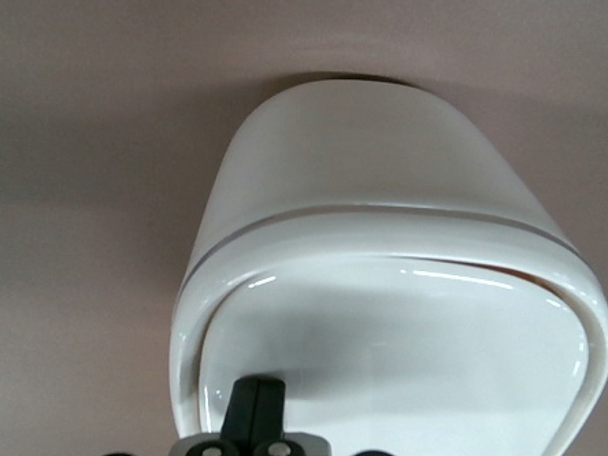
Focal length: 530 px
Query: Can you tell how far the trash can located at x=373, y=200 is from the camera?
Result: Roughly 5.5 inches
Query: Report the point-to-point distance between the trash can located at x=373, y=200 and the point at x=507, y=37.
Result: Roughly 5.5 inches
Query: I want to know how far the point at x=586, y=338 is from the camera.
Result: Roughly 5.7 inches
